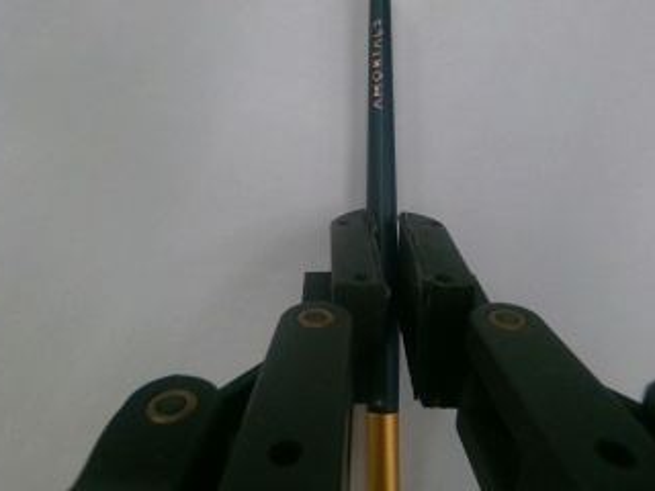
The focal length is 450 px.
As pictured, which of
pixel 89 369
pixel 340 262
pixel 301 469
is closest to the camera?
pixel 301 469

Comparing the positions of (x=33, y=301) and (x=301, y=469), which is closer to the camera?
(x=301, y=469)

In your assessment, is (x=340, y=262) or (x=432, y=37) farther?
(x=432, y=37)

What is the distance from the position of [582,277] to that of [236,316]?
0.091 meters

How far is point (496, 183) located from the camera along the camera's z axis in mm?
117

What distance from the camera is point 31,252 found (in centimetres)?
10.7

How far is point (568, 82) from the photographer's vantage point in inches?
4.80

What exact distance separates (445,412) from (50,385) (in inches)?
3.69

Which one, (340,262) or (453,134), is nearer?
(340,262)

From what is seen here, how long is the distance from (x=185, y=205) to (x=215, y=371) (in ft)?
0.135

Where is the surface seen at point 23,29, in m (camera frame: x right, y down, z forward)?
(-0.077, -0.055, 0.113)

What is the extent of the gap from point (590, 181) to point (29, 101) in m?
0.147

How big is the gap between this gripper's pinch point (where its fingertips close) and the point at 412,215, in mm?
19

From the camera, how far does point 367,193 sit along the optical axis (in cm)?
11.0

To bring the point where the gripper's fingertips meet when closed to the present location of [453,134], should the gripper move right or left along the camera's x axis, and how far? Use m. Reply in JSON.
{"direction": "right", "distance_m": 0.021}

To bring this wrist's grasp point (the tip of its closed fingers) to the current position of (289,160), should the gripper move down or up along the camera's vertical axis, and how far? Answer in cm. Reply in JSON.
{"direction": "up", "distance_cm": 2.4}

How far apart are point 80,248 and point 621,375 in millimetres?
141

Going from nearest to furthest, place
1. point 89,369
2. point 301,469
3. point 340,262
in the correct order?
point 301,469 → point 340,262 → point 89,369

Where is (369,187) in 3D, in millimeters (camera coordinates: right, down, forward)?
(10, -14, 109)

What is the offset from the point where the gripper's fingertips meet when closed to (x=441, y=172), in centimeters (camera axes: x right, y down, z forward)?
(1.7, -2.1, 0.5)

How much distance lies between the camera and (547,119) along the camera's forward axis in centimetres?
12.0

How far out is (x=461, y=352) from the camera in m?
0.078

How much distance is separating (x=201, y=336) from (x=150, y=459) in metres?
0.058

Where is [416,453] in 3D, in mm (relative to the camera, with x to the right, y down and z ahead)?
(22, 51, 108)

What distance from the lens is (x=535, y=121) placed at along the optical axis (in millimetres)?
120

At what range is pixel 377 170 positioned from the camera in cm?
10.3

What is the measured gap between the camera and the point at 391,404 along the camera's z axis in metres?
0.089
